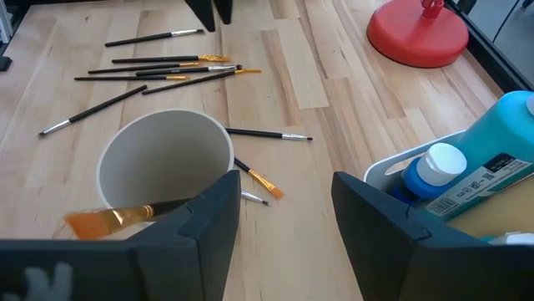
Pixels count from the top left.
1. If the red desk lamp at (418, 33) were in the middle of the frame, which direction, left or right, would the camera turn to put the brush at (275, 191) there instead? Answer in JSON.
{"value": "left"}
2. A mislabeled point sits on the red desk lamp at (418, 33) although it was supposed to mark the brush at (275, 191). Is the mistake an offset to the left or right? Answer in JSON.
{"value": "right"}
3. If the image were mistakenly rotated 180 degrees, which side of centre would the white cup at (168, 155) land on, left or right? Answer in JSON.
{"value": "right"}
